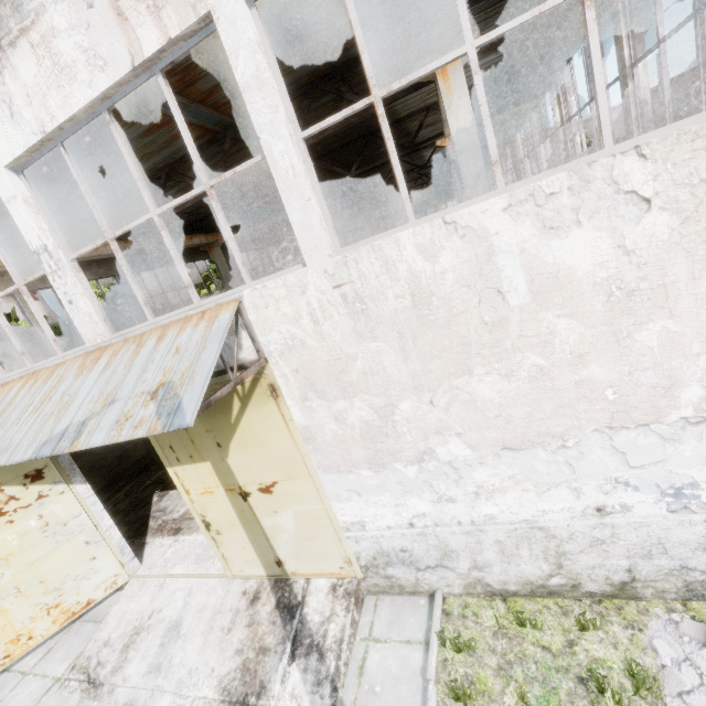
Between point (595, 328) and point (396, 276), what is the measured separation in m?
2.11

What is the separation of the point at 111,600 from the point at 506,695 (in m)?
8.41

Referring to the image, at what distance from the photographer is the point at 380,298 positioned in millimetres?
4102

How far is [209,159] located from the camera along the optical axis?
12.6 m

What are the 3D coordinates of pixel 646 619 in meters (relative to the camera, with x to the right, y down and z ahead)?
(3.66, 3.31, 4.39)

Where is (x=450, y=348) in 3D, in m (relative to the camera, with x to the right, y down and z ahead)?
(1.13, -0.06, 4.09)

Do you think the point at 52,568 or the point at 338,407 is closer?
the point at 338,407

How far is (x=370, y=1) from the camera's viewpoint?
7.41m

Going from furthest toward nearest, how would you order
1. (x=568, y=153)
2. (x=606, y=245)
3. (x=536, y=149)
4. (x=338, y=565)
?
(x=536, y=149), (x=568, y=153), (x=338, y=565), (x=606, y=245)

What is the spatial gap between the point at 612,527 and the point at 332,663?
4205mm

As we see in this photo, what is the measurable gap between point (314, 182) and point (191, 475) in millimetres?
5134

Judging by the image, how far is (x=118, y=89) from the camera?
13.7 ft

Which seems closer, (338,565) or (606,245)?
(606,245)

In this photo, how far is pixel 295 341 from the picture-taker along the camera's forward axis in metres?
4.61

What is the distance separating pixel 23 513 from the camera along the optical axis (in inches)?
267

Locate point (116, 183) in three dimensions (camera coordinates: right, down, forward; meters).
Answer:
(-7.84, -5.61, 11.70)

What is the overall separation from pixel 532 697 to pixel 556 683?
0.33m

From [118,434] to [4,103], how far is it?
14.9 ft

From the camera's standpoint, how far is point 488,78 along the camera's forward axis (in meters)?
14.3

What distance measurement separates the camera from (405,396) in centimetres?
446

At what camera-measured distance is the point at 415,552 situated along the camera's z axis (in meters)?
5.36

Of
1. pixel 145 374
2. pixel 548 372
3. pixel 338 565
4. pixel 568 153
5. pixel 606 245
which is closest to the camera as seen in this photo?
pixel 606 245

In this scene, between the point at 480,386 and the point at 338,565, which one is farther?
the point at 338,565
